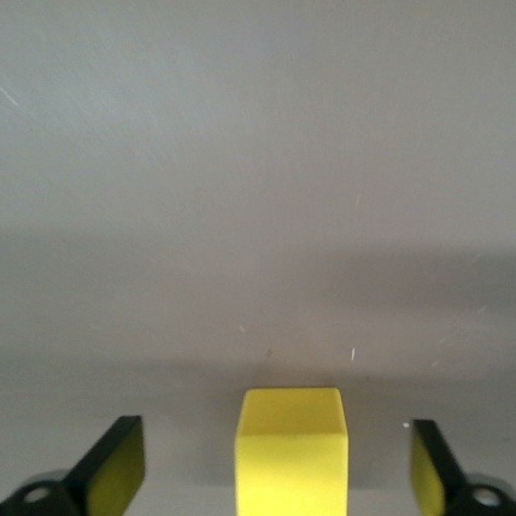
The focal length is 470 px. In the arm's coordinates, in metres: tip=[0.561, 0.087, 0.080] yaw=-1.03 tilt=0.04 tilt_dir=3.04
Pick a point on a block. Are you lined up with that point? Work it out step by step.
Block: pixel (292, 459)
Spot straight below the gripper: (293, 354)
Gap right in the picture: about 0.001 m
Gap up in the picture: about -0.029 m
Picture right, in the arm's axes = (cos(yaw), sin(yaw)) = (cos(-1.03), sin(-1.03)) = (0.515, -0.857)
Picture up, in the arm's axes = (-sin(yaw), cos(yaw)) = (0.857, 0.515)
Move = gap right * picture right + gap up * picture up = 0.001 * (0.515, -0.857) + (-0.029) * (0.857, 0.515) = (-0.024, -0.016) m
Target = tip + move = (0.561, 0.087) + (-0.024, -0.016) = (0.537, 0.071) m
Length of the move = sqrt((-0.024)^2 + (-0.016)^2) = 0.029 m
Lined up (within 0.02 m)? 0.029 >= 0.02, so no
